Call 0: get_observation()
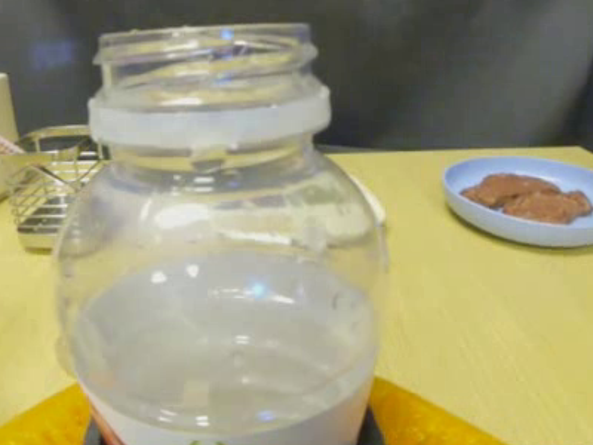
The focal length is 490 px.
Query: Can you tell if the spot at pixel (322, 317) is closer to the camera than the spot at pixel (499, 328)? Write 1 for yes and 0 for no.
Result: 1
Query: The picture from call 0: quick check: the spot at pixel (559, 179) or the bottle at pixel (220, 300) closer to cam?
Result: bottle at pixel (220, 300)
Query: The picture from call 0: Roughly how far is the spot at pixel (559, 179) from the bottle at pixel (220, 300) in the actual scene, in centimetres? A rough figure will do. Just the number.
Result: 47
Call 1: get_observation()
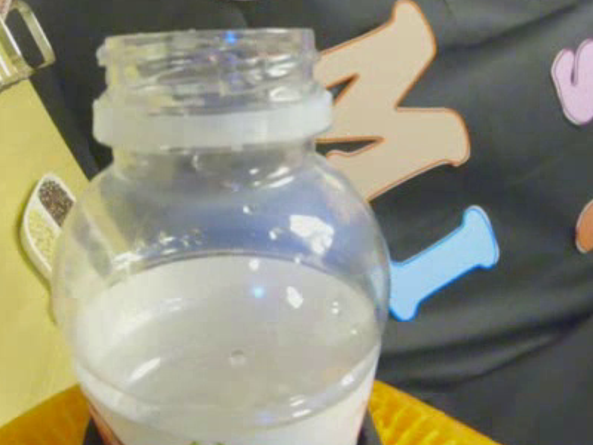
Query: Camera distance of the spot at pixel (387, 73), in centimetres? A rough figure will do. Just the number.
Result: 78
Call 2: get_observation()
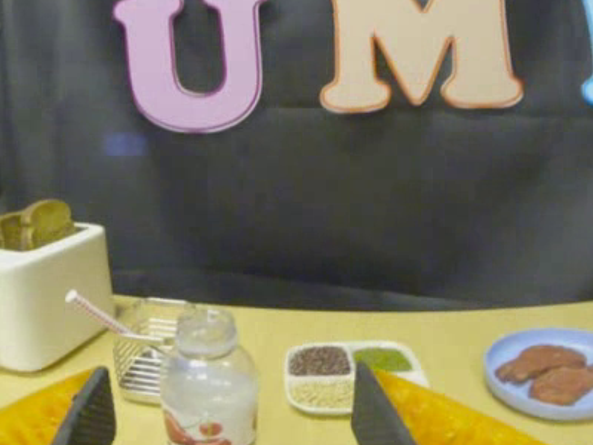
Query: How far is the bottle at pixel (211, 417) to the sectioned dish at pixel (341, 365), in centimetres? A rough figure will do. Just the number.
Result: 25
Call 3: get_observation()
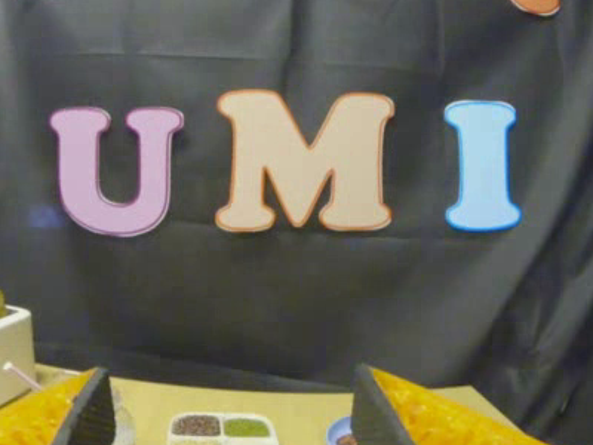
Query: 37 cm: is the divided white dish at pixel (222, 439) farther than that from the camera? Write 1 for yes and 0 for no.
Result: 1
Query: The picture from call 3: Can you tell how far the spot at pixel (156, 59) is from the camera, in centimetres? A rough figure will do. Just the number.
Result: 95
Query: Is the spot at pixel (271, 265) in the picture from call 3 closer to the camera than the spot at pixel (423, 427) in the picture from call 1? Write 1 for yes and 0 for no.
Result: 0
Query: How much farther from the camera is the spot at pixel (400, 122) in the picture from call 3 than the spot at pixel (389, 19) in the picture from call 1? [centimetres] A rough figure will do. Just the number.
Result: 16
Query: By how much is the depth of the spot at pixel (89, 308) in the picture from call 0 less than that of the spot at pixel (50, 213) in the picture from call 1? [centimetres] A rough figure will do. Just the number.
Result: 29
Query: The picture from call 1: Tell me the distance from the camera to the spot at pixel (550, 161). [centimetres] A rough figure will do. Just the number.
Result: 95
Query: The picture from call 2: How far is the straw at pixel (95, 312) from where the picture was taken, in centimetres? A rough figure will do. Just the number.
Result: 40
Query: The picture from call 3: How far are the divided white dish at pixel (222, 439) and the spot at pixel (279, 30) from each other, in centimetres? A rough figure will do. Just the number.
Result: 86
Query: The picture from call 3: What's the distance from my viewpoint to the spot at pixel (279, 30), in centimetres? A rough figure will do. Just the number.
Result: 93
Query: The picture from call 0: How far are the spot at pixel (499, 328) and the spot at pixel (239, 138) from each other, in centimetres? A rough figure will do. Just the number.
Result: 24
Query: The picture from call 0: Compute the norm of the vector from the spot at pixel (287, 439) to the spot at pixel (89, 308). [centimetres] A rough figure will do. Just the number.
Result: 5
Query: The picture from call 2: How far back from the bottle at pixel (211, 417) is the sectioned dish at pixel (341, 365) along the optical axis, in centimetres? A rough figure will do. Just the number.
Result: 22
